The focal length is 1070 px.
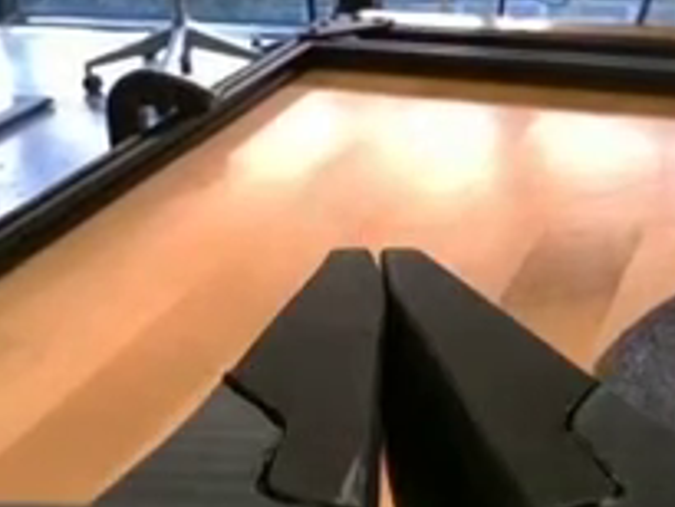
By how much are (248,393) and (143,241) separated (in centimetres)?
53.2

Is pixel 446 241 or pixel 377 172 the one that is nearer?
pixel 446 241

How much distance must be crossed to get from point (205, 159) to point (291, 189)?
8.0 cm

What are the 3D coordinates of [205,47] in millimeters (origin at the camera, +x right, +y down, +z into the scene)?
(-441, -683, 3472)

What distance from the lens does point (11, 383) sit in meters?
0.472

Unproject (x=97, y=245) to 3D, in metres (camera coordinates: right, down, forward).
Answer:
(-0.136, -0.005, 0.598)

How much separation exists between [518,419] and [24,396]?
0.417 m

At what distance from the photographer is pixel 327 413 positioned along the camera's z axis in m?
0.075

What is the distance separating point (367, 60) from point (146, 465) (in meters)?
0.818

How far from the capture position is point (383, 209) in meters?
0.626

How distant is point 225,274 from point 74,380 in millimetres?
111

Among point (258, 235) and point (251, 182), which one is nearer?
point (258, 235)

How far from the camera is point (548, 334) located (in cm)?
48.9

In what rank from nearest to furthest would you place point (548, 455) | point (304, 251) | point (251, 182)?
1. point (548, 455)
2. point (304, 251)
3. point (251, 182)

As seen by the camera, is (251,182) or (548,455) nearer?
(548,455)

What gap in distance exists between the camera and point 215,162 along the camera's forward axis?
2.314 ft

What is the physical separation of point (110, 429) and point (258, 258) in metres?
0.161

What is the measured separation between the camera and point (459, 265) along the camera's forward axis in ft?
1.824

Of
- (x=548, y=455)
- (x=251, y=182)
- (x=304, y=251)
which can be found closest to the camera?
(x=548, y=455)

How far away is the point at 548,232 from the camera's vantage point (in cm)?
58.2

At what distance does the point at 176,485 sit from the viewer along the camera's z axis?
64 mm

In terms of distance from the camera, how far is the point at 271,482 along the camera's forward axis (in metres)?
0.065

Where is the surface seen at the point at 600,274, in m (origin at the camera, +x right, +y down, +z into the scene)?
(0.127, 0.009, 0.537)
